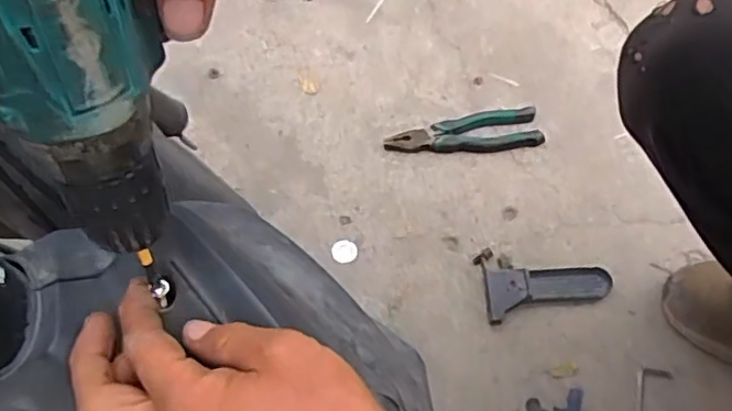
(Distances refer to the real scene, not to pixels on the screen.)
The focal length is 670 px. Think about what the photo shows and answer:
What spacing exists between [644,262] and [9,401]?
642mm

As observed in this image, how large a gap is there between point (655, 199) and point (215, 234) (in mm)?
588

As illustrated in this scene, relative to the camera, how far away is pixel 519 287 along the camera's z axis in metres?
0.719

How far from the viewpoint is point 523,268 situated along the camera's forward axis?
749mm

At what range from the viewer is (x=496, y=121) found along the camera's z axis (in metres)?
0.845

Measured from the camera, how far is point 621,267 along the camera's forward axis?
74.8cm

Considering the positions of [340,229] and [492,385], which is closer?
[492,385]

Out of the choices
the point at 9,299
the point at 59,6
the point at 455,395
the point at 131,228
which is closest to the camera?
the point at 59,6

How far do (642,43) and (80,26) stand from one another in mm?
358

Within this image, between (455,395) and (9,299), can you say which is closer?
(9,299)

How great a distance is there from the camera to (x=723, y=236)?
0.484m

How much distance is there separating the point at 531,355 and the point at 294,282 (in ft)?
1.272

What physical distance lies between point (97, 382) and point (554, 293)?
52.7 centimetres

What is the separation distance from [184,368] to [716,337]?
0.569 m

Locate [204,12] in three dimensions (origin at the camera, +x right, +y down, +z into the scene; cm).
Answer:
(-5.7, -6.8, 23.6)

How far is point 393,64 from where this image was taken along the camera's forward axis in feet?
2.948

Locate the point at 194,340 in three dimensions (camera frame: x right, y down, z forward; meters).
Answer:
(-0.082, 0.064, 0.323)

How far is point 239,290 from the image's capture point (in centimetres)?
36.1

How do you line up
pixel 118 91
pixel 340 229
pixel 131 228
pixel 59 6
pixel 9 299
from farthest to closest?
pixel 340 229 > pixel 9 299 > pixel 131 228 > pixel 118 91 > pixel 59 6

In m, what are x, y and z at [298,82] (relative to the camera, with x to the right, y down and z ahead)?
(-0.088, -0.161, 0.883)

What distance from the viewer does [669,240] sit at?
758mm

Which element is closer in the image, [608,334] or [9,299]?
[9,299]

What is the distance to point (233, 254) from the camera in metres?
0.375
